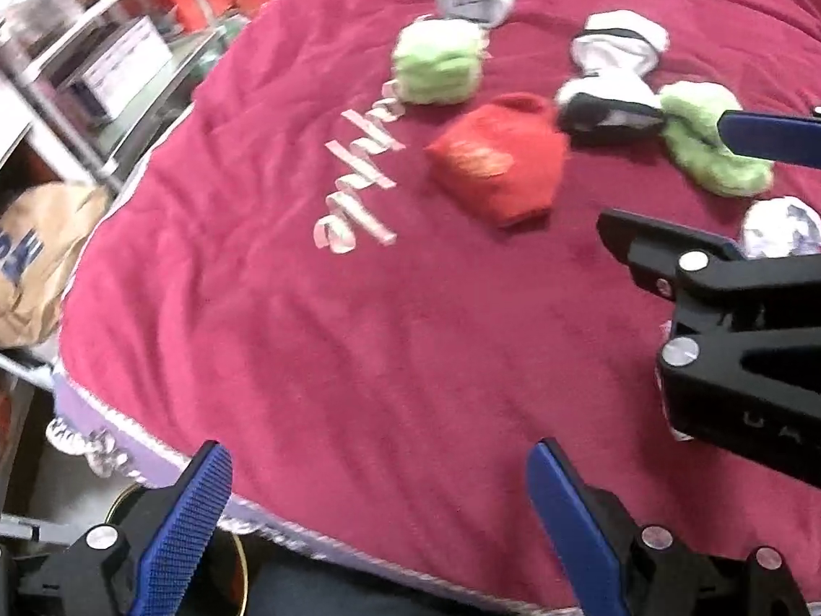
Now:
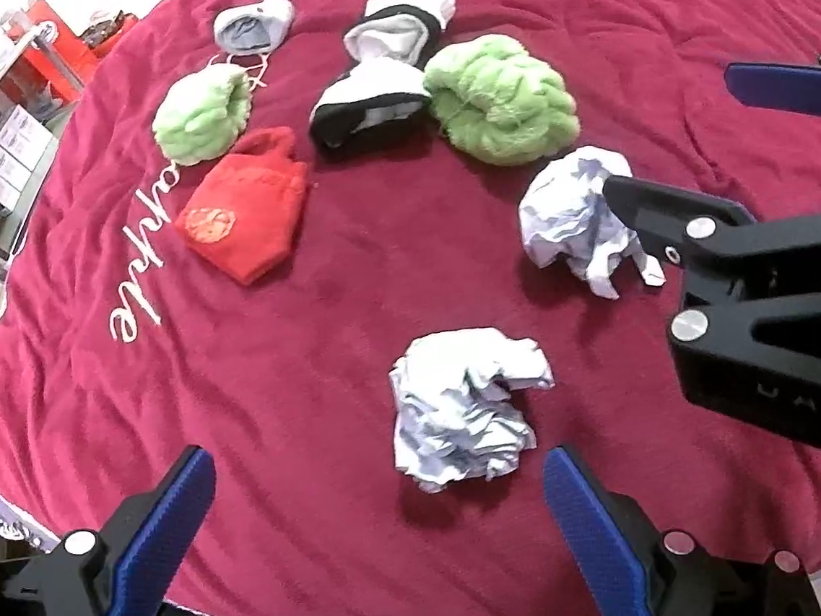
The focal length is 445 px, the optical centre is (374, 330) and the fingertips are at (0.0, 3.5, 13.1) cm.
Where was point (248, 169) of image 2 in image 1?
[515, 122]
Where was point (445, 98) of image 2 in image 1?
[676, 123]
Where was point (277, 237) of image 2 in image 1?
[548, 190]
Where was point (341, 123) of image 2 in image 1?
[592, 113]
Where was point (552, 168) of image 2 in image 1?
[762, 207]
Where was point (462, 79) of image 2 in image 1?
[702, 114]
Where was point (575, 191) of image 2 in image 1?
[787, 228]
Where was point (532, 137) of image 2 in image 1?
[749, 177]
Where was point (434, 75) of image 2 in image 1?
[672, 101]
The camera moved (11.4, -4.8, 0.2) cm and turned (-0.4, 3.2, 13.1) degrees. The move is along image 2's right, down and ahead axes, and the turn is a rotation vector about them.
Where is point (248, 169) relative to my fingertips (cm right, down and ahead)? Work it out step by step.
Match in image 1: (515, 122)
Lens distortion: too large to triangulate
Depth by eye ≈ 23.7 cm
Right of the camera ≈ -7.3 cm
Down from the camera ≈ -9.3 cm
From the fingertips = (right, down, depth) - fingertips = (-7.3, -9.3, 23.7) - (0.0, 3.5, 13.1) = (-7.3, -12.8, 10.6) cm
Between the fingers? no
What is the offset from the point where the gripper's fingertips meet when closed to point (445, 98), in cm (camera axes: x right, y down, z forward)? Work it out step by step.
Match in image 1: (676, 123)
Lens distortion: too large to triangulate
Depth by eye ≈ 23.4 cm
Right of the camera ≈ 4.2 cm
Down from the camera ≈ -13.6 cm
From the fingertips = (right, down, depth) - fingertips = (4.2, -13.6, 23.4) - (0.0, 3.5, 13.1) = (4.2, -17.1, 10.3) cm
Between the fingers? no
